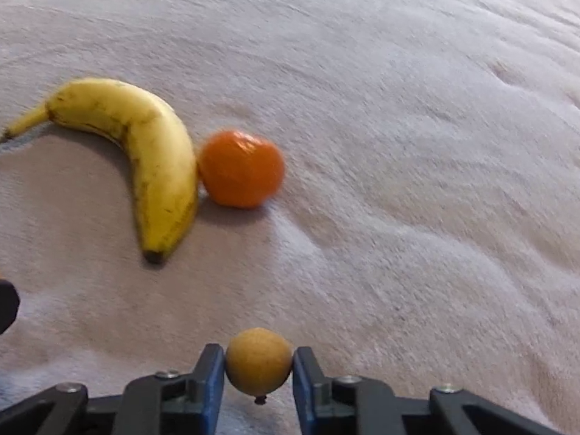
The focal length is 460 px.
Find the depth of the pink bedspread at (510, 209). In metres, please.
0.278 metres
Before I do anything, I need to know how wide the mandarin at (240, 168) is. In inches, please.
1.8 inches
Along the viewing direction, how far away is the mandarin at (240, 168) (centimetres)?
23.4 centimetres
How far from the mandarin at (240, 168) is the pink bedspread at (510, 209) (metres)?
0.187 metres
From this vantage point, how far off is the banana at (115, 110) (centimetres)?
25.5 centimetres
